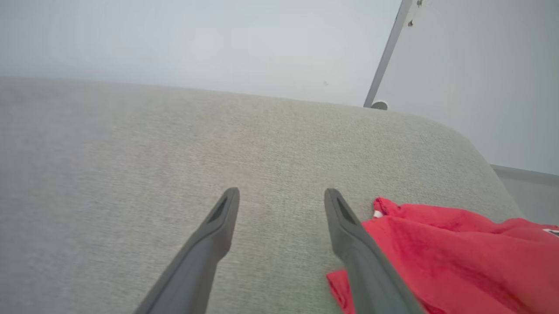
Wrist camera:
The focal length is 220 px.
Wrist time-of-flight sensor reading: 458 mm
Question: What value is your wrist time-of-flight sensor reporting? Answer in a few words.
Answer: It reads 458 mm.

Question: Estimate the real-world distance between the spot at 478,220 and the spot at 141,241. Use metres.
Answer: 0.27 metres

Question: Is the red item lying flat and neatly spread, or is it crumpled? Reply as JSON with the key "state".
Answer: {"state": "crumpled"}

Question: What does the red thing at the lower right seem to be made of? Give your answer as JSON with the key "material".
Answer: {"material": "fabric"}

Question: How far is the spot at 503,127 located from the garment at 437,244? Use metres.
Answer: 0.62 metres

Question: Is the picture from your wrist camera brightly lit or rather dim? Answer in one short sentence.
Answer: The picture is rather dim, with soft, even light.

